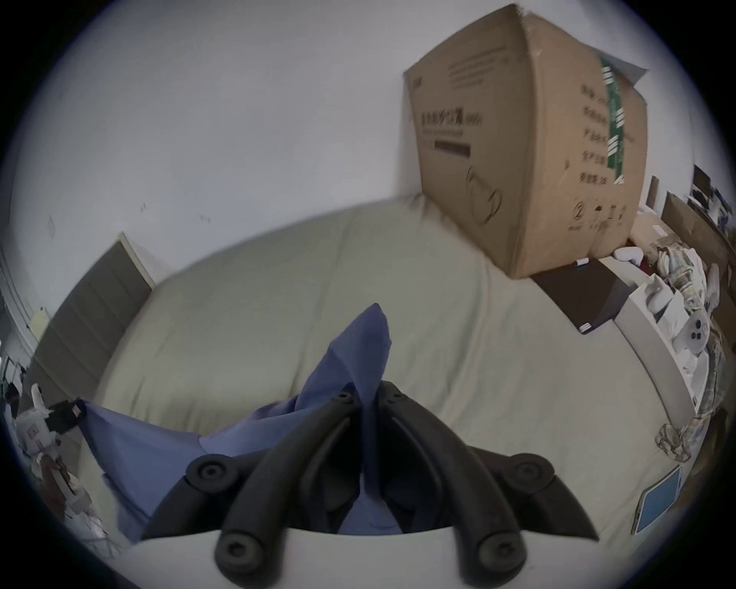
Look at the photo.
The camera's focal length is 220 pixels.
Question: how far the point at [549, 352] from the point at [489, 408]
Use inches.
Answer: 5.5 inches

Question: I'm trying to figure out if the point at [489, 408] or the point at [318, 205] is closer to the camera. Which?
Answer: the point at [489, 408]

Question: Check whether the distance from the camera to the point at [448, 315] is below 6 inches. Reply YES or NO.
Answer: NO

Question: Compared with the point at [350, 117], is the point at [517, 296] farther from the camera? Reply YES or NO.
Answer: NO

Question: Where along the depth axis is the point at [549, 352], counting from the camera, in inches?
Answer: 9.9 inches

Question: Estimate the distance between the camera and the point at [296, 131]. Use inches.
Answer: 24.5 inches

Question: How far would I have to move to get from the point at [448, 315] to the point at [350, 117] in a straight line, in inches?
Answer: 29.6 inches

